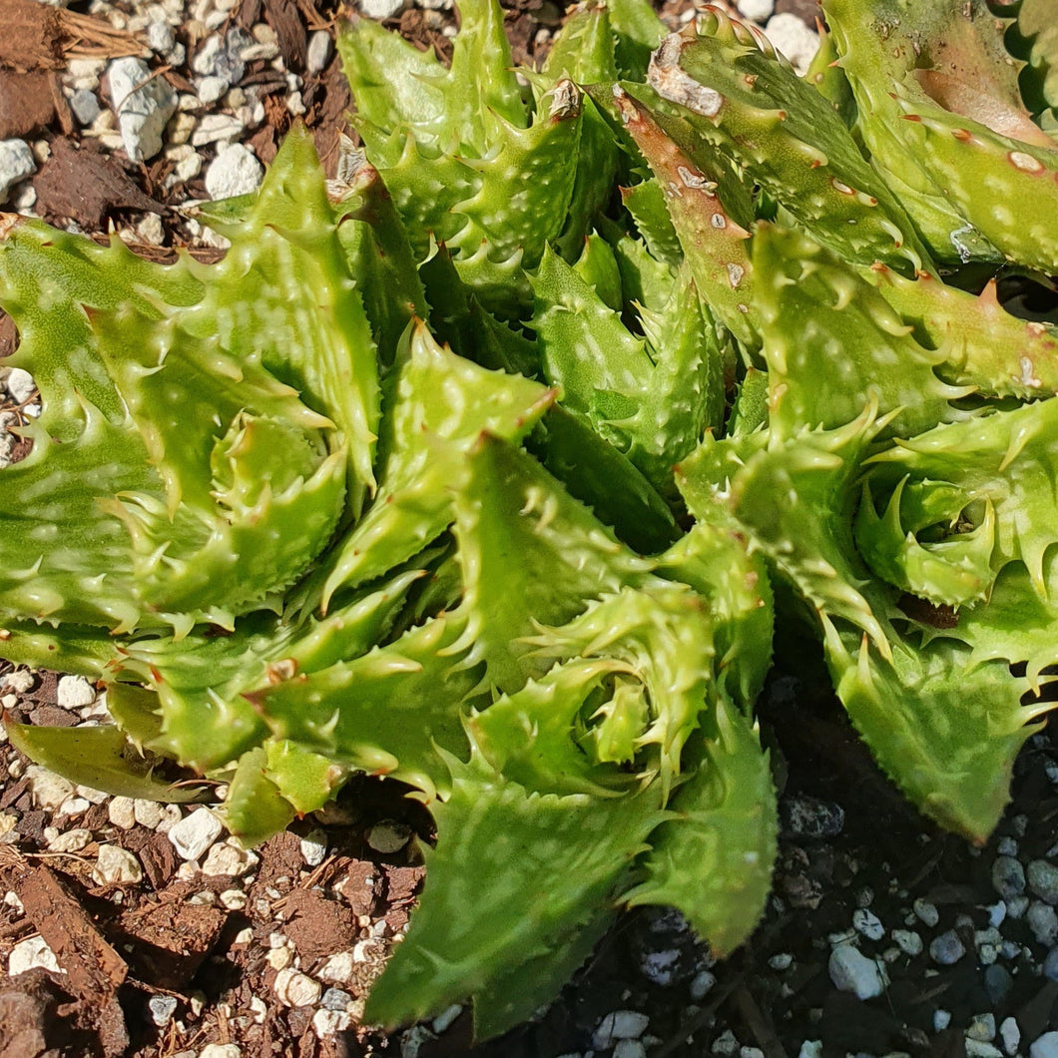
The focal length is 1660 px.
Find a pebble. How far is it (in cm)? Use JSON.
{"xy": [140, 106], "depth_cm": 24.3}
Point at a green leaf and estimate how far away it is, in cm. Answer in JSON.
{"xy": [509, 898], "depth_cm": 16.1}
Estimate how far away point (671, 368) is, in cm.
17.7
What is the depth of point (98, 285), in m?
0.18
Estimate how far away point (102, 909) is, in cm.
19.2
